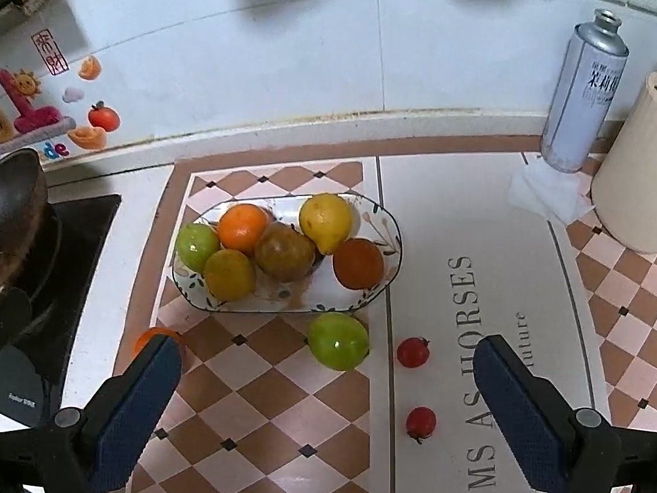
Q1. Before I do anything, I need to know how wide the green apple seen at (336,336) is. Give it in centimetres.
A1. 6.2 cm

Q2. Distance of the green apple seen at (336,336) relative to the lemon seen at (326,216) in centimetres?
A2. 13.3 cm

Q3. Which one is more in the foreground, the green apple seen at (336,336) or the large orange seen at (242,224)?
A3. The green apple

Q4. From where this photo was taken, how far away is the lemon seen at (326,216) in centimetres?
A4. 41.0 cm

